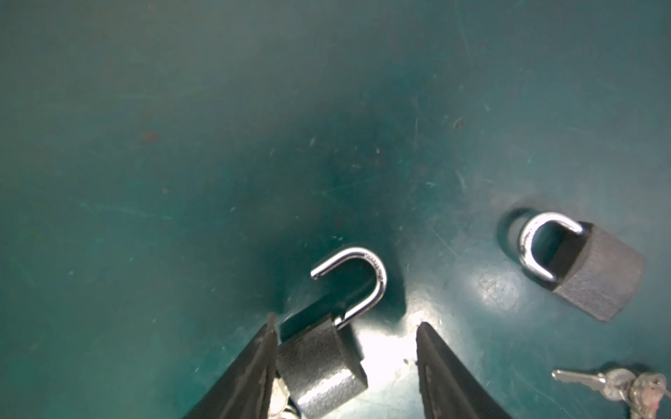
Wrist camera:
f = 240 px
1. Which of the dark grey padlock near 319,370 or the shut dark padlock near 598,279 would a right-to-left scan of the image pass over first?
the shut dark padlock
2. If you convert top-origin pixel y to y-up coordinates using y' = height - y, which has the smaller y', the dark grey padlock near 319,370 or the shut dark padlock near 598,279?
the dark grey padlock
3. Suppose a detector swapped the horizontal pixel positions of the shut dark padlock near 598,279 and the dark grey padlock near 319,370, with x growing rightward. Would the x-value it gives the dark grey padlock near 319,370 be too large or too small?
too large
